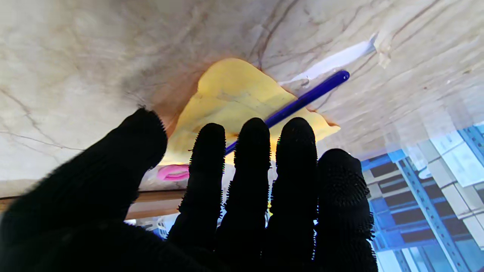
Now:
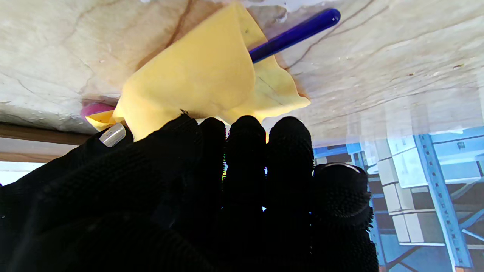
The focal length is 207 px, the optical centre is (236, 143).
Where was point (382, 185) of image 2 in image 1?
[440, 187]
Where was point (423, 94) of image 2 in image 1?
[446, 97]
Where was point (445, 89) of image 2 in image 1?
[466, 89]
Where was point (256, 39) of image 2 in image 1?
[289, 100]
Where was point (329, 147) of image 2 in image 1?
[370, 159]
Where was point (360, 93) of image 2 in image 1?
[384, 111]
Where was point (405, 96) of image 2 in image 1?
[429, 103]
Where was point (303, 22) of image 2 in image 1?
[322, 82]
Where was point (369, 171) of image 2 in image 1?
[421, 176]
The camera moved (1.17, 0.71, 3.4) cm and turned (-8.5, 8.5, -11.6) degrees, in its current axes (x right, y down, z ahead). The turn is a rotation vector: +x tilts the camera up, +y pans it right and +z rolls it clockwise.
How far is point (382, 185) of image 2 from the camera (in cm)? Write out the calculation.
Match in image 1: (440, 187)
Lens distortion: small
Corrected for the turn = (440, 187) rotated by (8.5, -8.5, 11.6) degrees = (374, 184)
Shift in x = 374 - 382 = -8 px, too small to triangulate
Depth ~ 35.9 cm
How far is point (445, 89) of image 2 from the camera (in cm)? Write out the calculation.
Match in image 1: (466, 89)
Lens distortion: too large to triangulate
Depth ~ 16.4 cm
